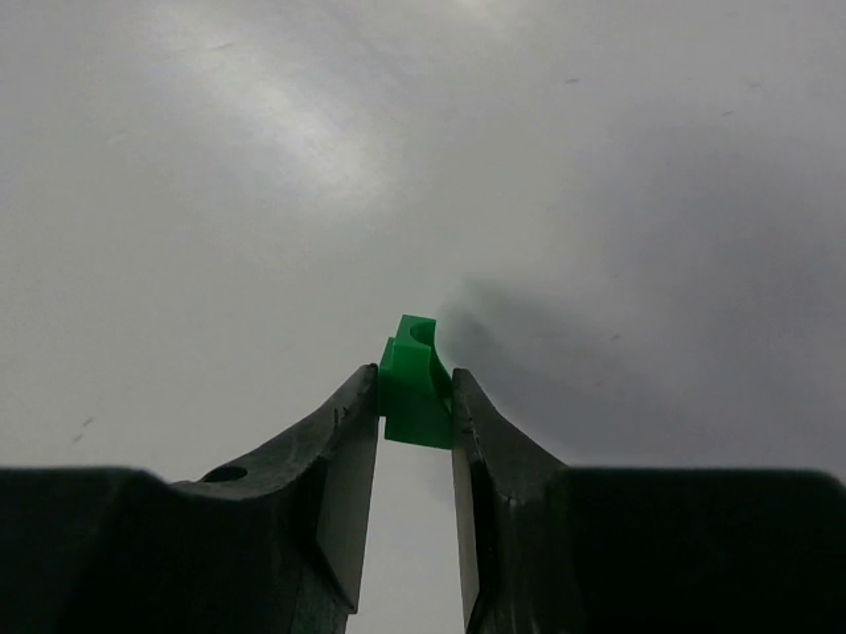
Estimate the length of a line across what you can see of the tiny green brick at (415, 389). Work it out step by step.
True span ≈ 3.4 cm
Opposite edges: (415, 317), (415, 444)
Span in pixels = 444 - 317 = 127 px
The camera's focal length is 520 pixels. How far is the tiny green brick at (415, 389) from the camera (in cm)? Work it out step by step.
Depth = focal length · true span / span in pixels = 520 · 3.4 / 127 = 13.9 cm
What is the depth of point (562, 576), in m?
0.035
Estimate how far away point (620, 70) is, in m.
0.128
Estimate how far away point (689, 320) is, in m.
0.149
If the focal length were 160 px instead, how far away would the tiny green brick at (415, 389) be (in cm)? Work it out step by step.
Depth = focal length · true span / span in pixels = 160 · 3.4 / 127 = 4.3 cm
